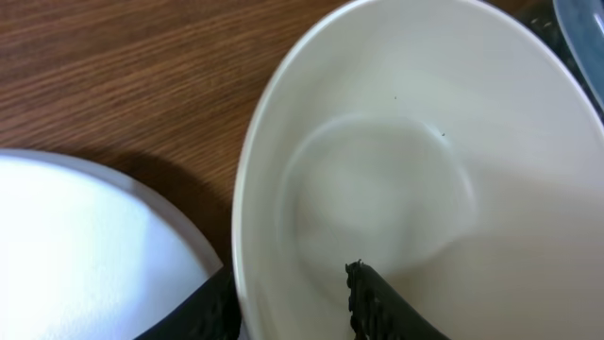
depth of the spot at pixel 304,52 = 9.7 cm
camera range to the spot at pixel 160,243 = 10.5 cm
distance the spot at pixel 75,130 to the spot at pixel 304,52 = 9.7 cm
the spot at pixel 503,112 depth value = 14.1 cm
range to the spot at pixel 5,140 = 11.4 cm
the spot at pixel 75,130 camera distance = 12.2 cm
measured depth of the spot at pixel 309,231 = 13.7 cm
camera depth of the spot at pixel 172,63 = 13.9 cm
